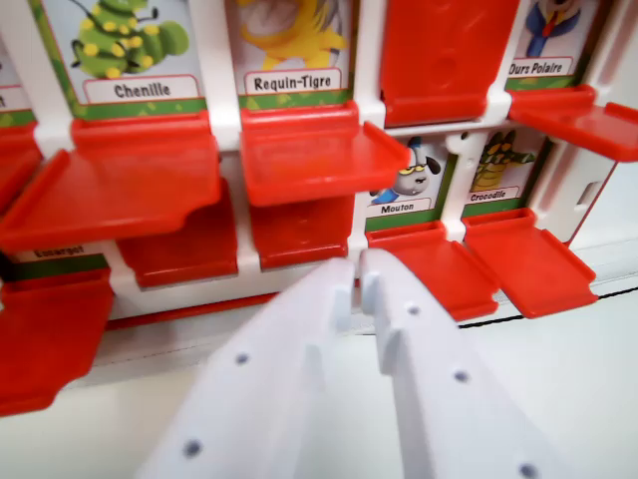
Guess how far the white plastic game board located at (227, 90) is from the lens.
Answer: 70 millimetres
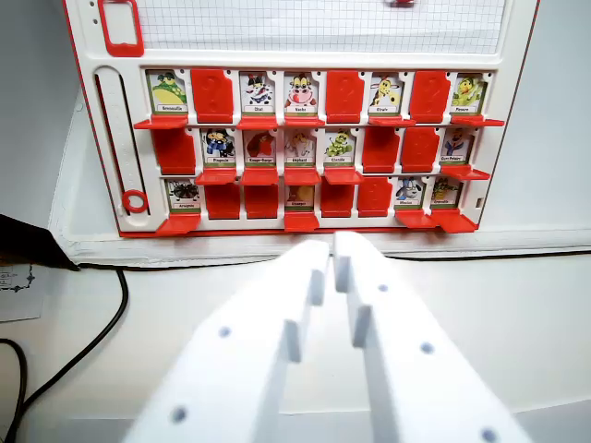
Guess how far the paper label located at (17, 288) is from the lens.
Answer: 264 millimetres
